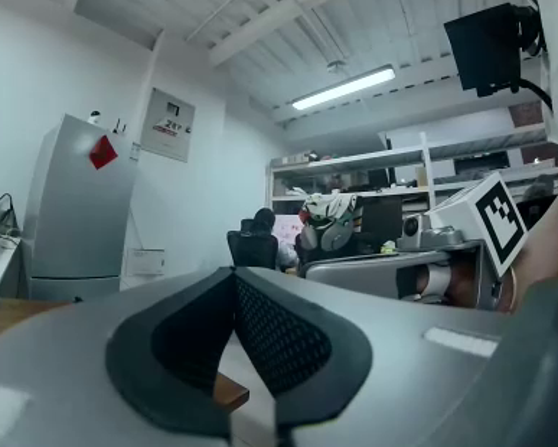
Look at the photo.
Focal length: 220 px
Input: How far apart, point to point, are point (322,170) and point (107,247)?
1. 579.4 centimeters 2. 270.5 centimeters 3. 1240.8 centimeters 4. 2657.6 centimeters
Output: 2. 270.5 centimeters
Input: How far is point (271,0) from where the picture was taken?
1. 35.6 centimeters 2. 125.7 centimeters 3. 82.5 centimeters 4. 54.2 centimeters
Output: 2. 125.7 centimeters
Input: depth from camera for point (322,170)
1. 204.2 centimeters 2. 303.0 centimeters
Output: 2. 303.0 centimeters
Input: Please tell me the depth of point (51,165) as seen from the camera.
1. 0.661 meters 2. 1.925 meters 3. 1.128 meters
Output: 1. 0.661 meters
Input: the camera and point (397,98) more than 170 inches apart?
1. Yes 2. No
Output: 2. No
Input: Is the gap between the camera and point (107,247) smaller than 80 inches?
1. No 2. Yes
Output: 2. Yes
